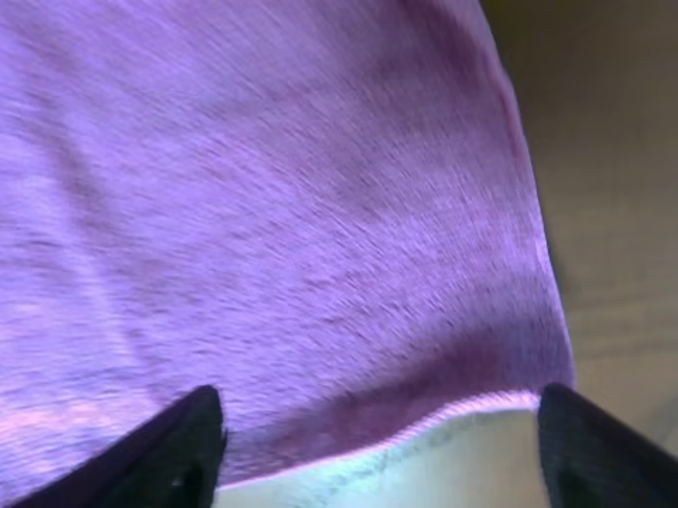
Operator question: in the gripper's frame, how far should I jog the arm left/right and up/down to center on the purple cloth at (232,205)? Left by 4.8 centimeters / up by 2.2 centimeters.
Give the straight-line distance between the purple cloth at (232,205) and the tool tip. 9.0 centimeters.
